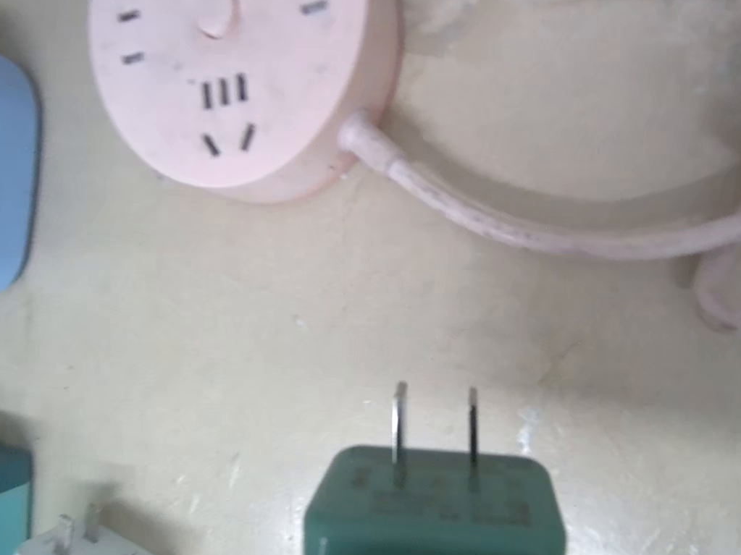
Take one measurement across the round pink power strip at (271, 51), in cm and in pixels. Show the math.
Real size ~ 10.5 cm
Edges: (90, 51), (399, 51)
Size in the image = 399 - 90 = 309 px
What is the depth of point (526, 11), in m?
0.156
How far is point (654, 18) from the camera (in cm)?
14.6
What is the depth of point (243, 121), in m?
0.152
